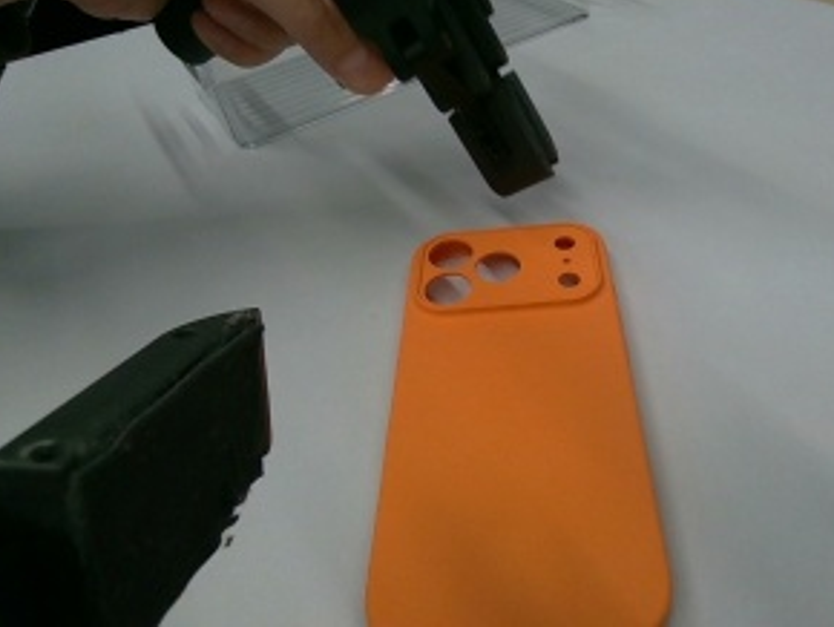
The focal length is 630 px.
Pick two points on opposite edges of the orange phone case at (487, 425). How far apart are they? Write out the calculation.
Real size ≈ 7.4 cm
Edges: (389, 425), (639, 425)
Size in pixels = 639 − 389 = 250 px
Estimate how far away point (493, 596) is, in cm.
15.0
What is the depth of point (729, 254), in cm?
24.3
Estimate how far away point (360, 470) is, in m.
0.190
